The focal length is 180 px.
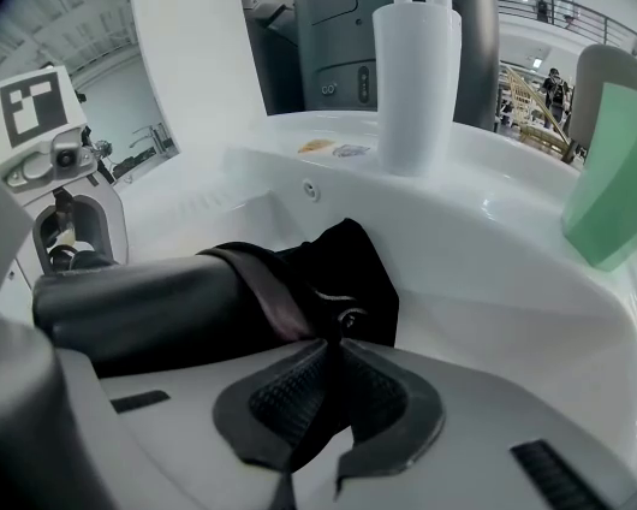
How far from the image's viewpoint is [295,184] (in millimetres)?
210

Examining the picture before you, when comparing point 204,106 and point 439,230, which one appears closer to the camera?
point 439,230

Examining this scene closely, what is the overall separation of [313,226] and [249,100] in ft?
1.36

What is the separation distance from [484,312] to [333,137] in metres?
0.24

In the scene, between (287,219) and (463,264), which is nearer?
(463,264)

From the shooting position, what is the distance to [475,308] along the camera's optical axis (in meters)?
0.10

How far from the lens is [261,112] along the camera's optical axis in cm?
39.8

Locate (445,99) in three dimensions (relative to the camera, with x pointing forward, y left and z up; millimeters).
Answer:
(73, -75, 95)

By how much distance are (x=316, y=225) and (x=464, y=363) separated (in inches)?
8.48

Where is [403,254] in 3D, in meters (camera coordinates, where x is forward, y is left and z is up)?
(0.138, -0.069, 0.000)

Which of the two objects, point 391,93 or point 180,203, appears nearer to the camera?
point 391,93

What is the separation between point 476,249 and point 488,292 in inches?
1.30

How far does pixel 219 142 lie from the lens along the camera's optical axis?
0.34 metres

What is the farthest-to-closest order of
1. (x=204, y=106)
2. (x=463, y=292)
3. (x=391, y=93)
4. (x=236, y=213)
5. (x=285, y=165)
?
1. (x=204, y=106)
2. (x=236, y=213)
3. (x=285, y=165)
4. (x=463, y=292)
5. (x=391, y=93)

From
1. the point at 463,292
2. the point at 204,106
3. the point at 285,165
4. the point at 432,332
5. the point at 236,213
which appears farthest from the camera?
the point at 204,106

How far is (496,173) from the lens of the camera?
0.10m

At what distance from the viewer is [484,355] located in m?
0.10

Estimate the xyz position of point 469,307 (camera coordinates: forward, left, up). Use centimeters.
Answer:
(10.6, -11.1, -4.0)

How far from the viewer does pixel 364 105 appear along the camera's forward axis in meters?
0.36

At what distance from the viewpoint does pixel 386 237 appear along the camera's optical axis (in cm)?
14.3

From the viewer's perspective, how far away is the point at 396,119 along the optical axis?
95 millimetres

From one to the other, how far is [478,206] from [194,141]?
51.5cm

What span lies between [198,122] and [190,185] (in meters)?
0.15
